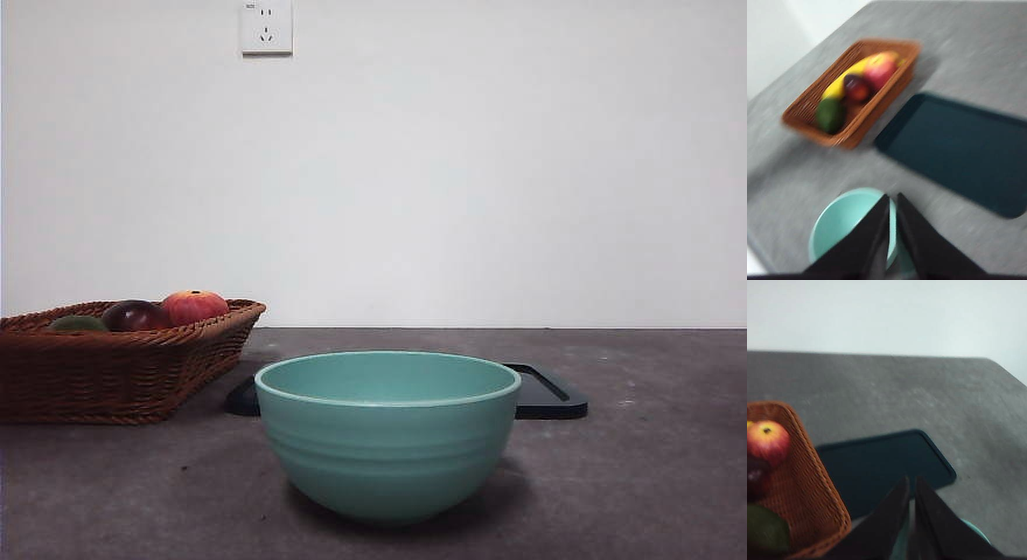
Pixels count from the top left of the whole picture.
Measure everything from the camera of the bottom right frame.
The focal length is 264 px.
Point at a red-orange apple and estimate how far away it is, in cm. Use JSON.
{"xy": [765, 442], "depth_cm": 39.5}
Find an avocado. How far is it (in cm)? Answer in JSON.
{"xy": [758, 530], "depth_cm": 32.4}
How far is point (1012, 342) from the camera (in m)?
1.19
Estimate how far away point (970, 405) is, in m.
0.84
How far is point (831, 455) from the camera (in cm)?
50.8
